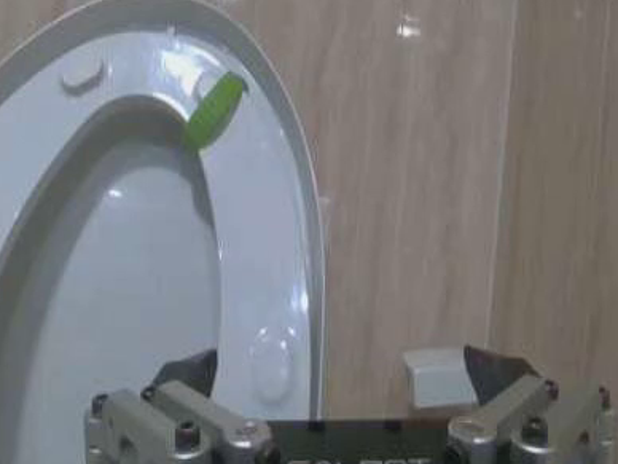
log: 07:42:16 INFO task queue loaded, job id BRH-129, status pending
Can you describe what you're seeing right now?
I see a white toilet seat with a green piece on it, a wood-patterned wall behind, a small white box-like object, and my gripper at the bottom.
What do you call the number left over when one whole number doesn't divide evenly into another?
The remainder
How far is the small white wall box at (440, 377) away from point (384, 402) (inches)?
3.7
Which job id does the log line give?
The job id is BRH-129.
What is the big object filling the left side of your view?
It is a white toilet seat.
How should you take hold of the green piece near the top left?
Pinch it gently from both sides.
